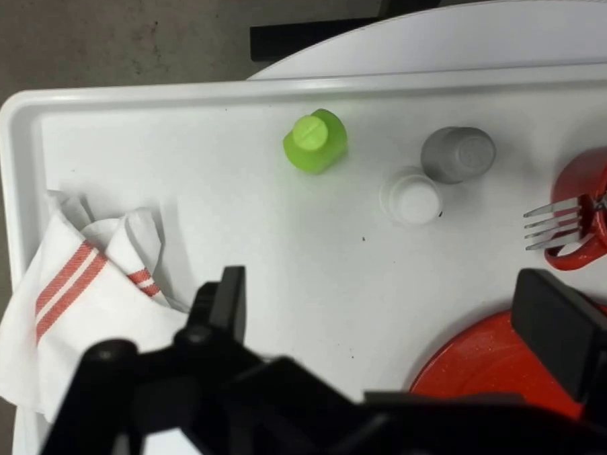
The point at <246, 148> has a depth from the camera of 0.407 m.
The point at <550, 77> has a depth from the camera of 0.368 m.
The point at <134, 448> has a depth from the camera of 0.092 m.
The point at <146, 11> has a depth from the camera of 1.181 m.
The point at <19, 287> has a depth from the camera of 0.421 m.
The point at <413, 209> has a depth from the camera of 0.335 m.
